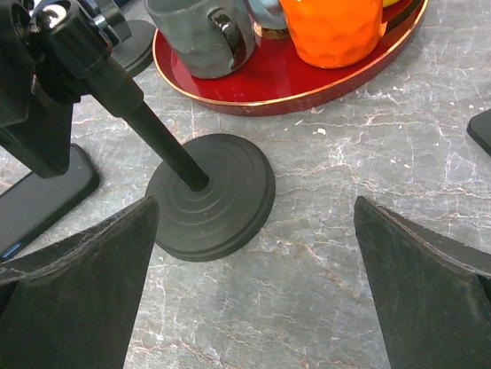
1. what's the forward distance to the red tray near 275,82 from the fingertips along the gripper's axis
Approx. 0.194 m.
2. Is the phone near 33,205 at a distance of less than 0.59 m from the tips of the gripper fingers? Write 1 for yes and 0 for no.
1
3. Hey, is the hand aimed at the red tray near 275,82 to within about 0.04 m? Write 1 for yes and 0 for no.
0
